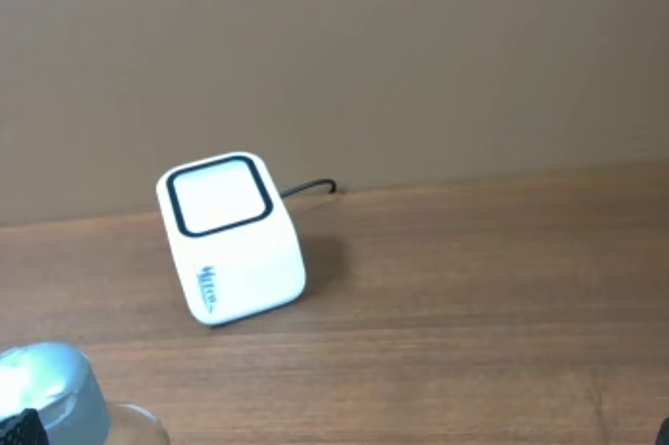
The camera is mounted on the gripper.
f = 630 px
### Suppose two copies of the white scanner slid sideways at the same speed in opposite directions. Which way, left or right, is the one that exits the photo last going?
right

### To crop the white scanner out of the photo while keeping the silver cap at 39,376, which edge should you trim from: bottom or top?
top

